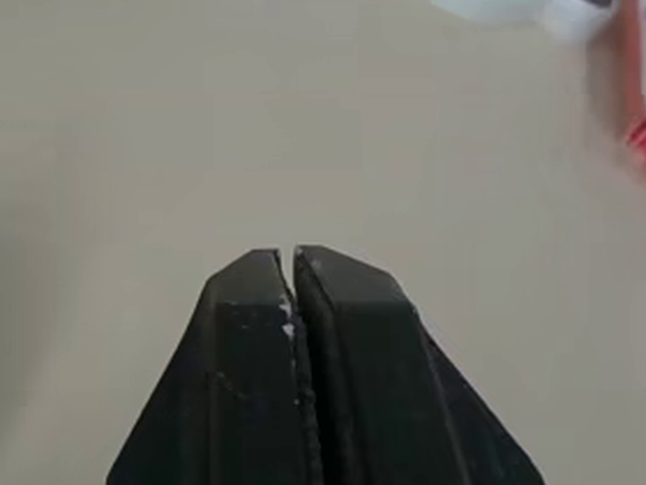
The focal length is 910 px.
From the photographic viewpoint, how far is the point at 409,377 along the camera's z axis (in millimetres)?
71

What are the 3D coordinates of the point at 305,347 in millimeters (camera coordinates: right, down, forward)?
(-2, 9, 76)

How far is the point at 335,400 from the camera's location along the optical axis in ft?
0.226

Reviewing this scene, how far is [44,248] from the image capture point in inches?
7.72

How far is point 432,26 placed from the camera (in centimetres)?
33.4

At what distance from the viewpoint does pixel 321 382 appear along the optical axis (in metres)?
0.072

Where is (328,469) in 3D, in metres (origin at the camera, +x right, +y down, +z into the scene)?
(0.000, 0.017, 0.068)

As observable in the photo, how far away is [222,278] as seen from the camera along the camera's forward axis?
0.083m

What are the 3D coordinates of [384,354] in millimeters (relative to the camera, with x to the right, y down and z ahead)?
(5, 9, 73)

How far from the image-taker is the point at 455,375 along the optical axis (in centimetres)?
7.5

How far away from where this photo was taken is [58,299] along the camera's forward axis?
19.0 cm

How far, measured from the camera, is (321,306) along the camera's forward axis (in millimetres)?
79
